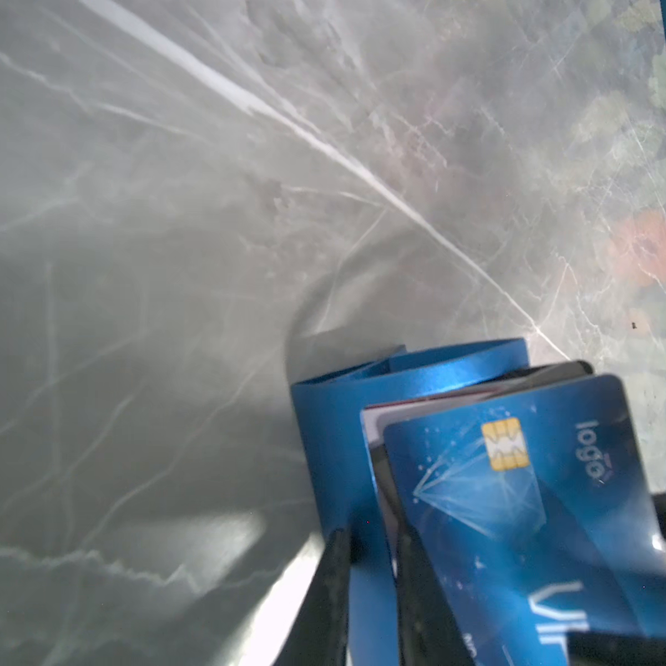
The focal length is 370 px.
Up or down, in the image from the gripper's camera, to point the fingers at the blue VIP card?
Judging by the wrist camera, the tool tip reaches alignment with the blue VIP card by moving up.
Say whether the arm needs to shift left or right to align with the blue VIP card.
To reach the blue VIP card, the hand has to go right.
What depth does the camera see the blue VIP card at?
The estimated depth of the blue VIP card from the camera is 7.7 centimetres.
